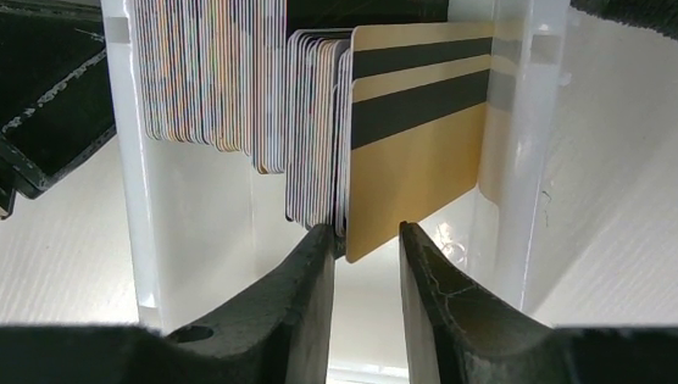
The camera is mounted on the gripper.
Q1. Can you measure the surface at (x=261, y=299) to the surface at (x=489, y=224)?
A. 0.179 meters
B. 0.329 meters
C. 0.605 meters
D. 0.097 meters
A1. D. 0.097 meters

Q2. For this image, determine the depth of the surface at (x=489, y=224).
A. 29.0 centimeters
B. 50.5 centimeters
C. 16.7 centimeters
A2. C. 16.7 centimeters

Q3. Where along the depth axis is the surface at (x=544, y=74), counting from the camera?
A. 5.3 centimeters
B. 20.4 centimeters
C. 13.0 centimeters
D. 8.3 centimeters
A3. C. 13.0 centimeters

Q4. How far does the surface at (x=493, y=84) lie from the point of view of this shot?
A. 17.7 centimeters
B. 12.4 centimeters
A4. A. 17.7 centimeters

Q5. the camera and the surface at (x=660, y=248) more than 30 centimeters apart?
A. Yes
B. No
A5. B. No

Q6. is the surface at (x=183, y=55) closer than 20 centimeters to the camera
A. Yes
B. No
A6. A. Yes

